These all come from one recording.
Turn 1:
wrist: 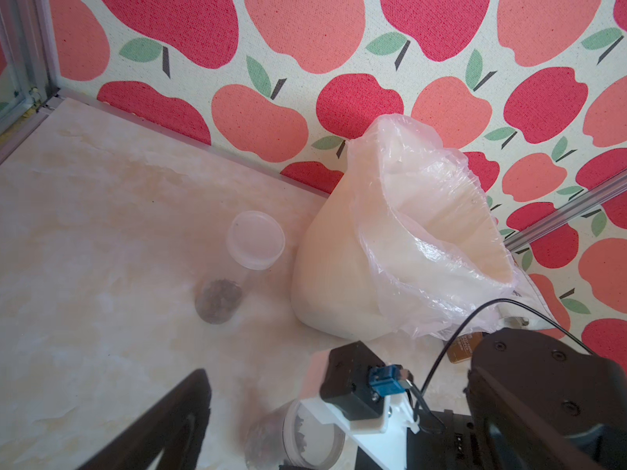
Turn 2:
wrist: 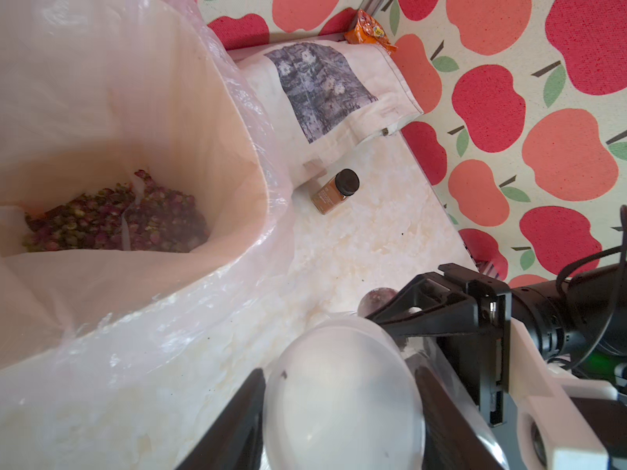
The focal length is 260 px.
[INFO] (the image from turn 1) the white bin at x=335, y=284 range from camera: 12.9 inches
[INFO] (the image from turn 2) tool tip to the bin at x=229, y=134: 7.5 inches
